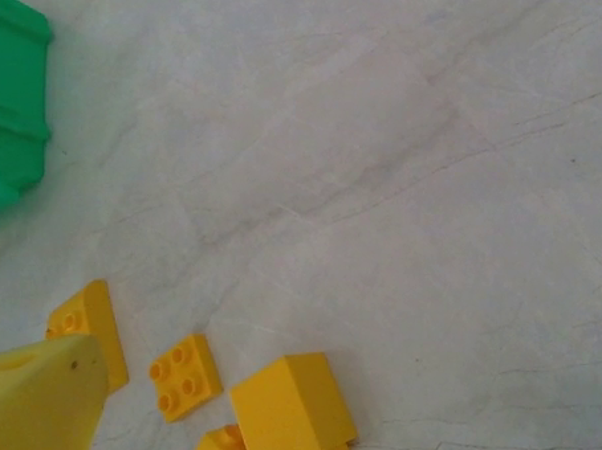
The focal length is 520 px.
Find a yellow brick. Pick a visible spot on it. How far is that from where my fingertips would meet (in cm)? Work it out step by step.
Where the fingertips would meet: pixel (361, 359), depth: about 9.3 cm
Yellow brick: pixel (183, 373), depth: about 25.5 cm
Ahead = object depth - fingertip depth = 25.5 - 9.3 = 16.2 cm
Right of the fingertips: about -8.5 cm
Down from the fingertips: about 6.9 cm
Distance = sqrt(ahead^2 + right^2 + down^2) = sqrt(16.2^2 + (-8.5)^2 + 6.9^2) = 19.6 cm
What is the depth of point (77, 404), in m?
0.086
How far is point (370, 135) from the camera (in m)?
0.255
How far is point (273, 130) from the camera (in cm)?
28.3
